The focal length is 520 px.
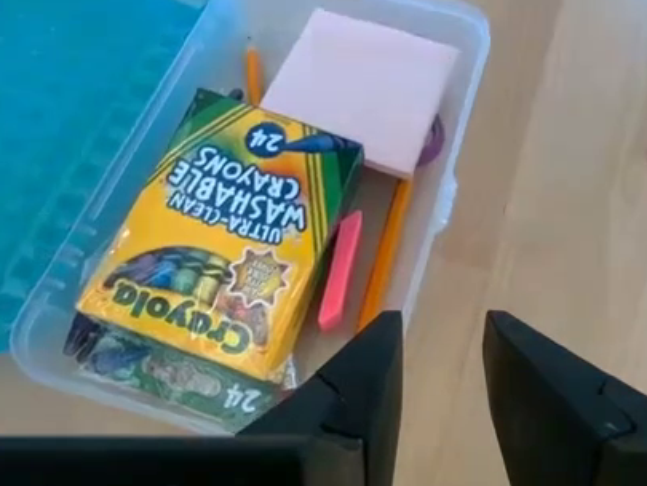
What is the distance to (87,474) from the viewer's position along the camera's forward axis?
3.7cm

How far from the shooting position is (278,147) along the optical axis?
0.202 m

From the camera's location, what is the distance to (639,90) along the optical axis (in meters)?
0.261

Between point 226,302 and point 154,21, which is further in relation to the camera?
point 154,21

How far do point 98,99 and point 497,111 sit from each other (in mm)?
200

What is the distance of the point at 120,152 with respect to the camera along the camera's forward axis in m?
0.237

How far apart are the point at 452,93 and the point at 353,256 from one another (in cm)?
9.4

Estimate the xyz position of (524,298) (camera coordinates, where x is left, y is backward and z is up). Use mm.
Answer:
(-89, -219, -24)

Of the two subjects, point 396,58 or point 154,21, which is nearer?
point 396,58

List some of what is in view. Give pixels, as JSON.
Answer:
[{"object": "clear plastic box", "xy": [467, 56]}]

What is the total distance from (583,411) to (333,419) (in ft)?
0.102

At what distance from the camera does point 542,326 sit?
0.213 metres

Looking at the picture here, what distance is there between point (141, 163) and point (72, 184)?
4.2 centimetres

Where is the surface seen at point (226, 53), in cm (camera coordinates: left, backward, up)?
(4.7, -26.4, 9.3)

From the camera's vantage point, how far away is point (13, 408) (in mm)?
217

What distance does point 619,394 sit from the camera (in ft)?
0.210

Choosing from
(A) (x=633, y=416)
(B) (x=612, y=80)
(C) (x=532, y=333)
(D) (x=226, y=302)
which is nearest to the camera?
(A) (x=633, y=416)

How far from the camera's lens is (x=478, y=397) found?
0.203 m
